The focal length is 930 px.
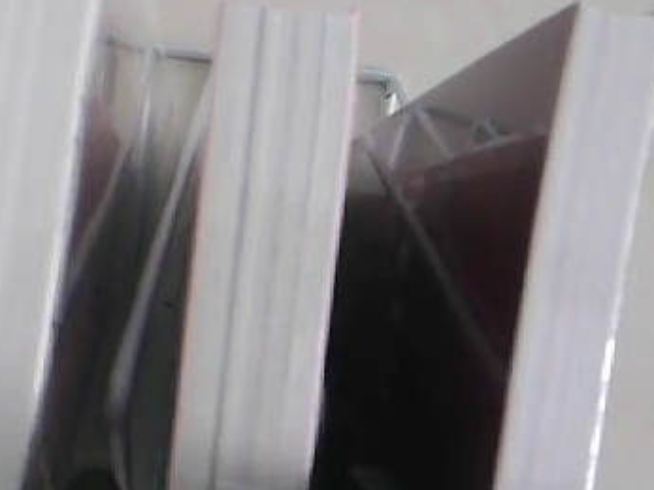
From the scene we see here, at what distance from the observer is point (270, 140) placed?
0.112 metres

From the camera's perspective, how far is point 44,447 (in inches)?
4.44

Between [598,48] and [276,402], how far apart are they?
0.187ft

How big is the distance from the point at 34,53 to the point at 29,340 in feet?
0.112

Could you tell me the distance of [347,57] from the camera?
0.371ft

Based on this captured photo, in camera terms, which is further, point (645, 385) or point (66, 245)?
point (645, 385)

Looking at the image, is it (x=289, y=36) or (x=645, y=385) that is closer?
(x=289, y=36)

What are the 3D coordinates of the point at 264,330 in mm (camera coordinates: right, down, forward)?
(-7, 10, 110)

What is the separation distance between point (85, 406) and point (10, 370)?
3.6cm

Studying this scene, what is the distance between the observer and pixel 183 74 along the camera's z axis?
0.320 m

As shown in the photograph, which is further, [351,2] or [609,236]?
[351,2]

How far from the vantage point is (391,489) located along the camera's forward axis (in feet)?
0.362

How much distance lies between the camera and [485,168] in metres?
0.142

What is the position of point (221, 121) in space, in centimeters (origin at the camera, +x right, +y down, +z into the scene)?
(-1.3, -1.5, 11.2)

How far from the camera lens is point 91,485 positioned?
105 millimetres

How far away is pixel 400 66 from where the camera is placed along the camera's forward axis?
327 millimetres

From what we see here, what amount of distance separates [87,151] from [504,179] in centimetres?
5.7

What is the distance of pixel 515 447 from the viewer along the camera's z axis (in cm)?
11.2

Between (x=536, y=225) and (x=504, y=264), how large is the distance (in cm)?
1.3

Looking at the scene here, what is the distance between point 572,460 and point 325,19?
2.37 inches

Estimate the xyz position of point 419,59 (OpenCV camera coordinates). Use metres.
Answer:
(0.031, -0.064, 0.328)
